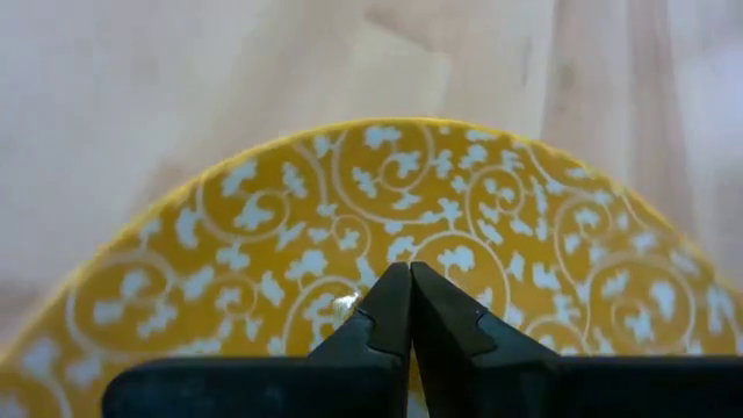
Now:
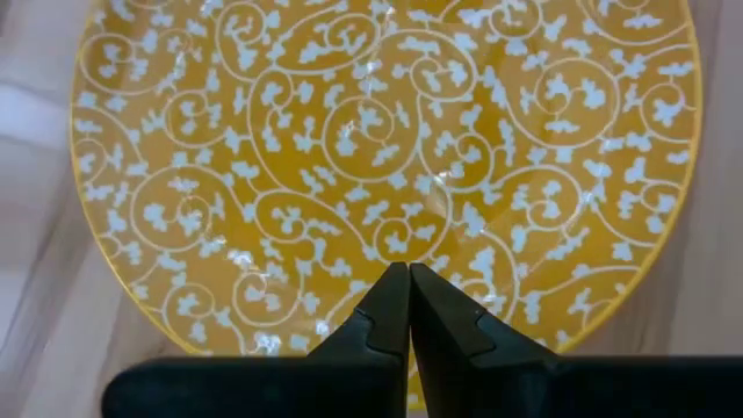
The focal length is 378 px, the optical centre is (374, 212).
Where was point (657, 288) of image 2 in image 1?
out of view
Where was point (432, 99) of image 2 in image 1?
hidden
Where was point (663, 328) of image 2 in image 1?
out of view
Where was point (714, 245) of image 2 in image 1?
out of view
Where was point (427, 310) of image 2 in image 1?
on the gripper
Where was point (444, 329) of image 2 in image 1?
on the gripper
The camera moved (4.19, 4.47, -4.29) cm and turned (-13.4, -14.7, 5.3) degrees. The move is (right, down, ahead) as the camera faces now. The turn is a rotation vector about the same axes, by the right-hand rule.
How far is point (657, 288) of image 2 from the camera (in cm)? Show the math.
Same point in image 1: out of view, so can't triangulate
Estimated depth ≈ 13.9 cm
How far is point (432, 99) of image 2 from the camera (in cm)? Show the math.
Same point in image 1: hidden, so can't triangulate
Estimated depth ≈ 13.9 cm
